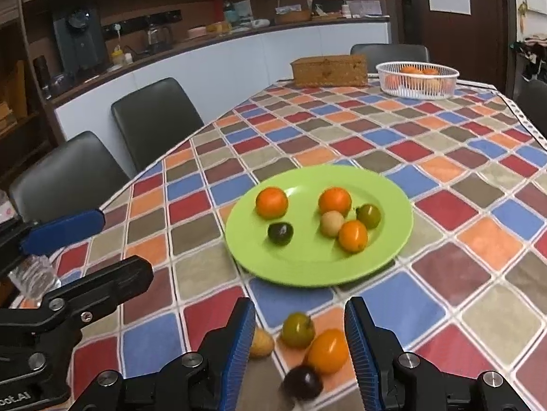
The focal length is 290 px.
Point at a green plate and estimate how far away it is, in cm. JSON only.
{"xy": [312, 259], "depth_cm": 30.3}
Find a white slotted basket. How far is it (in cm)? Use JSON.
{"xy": [438, 86], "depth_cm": 70.3}
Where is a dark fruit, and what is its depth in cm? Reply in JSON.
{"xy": [301, 384], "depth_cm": 18.6}
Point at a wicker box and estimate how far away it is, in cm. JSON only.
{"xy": [323, 71], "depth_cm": 88.3}
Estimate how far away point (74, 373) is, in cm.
21.5
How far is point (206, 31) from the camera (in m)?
1.59
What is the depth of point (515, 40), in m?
1.36
